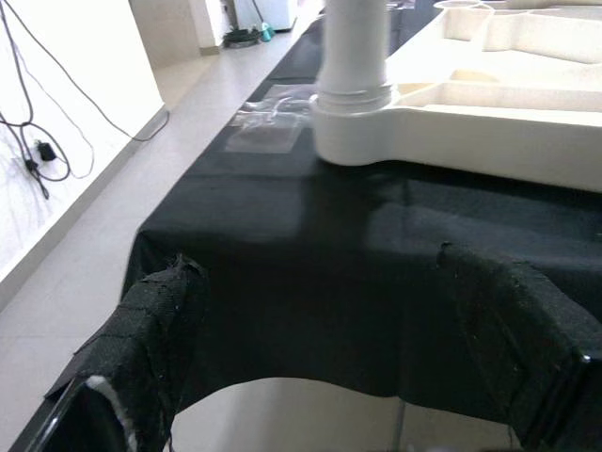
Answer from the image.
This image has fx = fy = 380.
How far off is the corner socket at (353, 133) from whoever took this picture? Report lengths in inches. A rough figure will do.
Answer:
Looking through the camera, the corner socket at (353, 133) is about 10 in away.
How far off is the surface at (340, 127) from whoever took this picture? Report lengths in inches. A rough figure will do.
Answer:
Looking through the camera, the surface at (340, 127) is about 10 in away.
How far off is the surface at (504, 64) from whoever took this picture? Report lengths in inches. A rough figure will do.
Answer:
Looking through the camera, the surface at (504, 64) is about 14 in away.
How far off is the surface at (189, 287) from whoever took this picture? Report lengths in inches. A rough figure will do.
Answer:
Looking through the camera, the surface at (189, 287) is about 3 in away.
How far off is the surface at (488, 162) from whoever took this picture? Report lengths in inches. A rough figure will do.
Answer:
Looking through the camera, the surface at (488, 162) is about 9 in away.
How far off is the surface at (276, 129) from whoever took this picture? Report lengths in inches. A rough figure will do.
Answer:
Looking through the camera, the surface at (276, 129) is about 13 in away.
